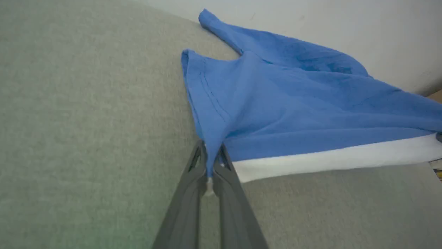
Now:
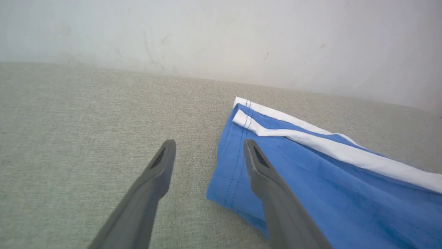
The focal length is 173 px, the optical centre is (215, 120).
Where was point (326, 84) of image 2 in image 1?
hidden
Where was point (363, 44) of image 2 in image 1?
[336, 15]
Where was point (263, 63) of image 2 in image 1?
[248, 15]
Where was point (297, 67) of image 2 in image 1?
[278, 26]
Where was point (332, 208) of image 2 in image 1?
[299, 114]
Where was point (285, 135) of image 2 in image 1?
moved
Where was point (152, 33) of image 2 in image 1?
out of view
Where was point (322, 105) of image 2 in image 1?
hidden
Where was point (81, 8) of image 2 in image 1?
out of view
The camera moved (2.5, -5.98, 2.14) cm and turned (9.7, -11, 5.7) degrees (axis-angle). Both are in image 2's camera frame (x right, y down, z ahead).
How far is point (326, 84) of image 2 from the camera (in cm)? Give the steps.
Match in image 1: hidden, so can't triangulate
Estimated depth ≈ 47.6 cm
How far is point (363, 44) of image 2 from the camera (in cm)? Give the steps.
Match in image 1: (336, 15)
Lens distortion: too large to triangulate
Estimated depth ≈ 38.8 cm
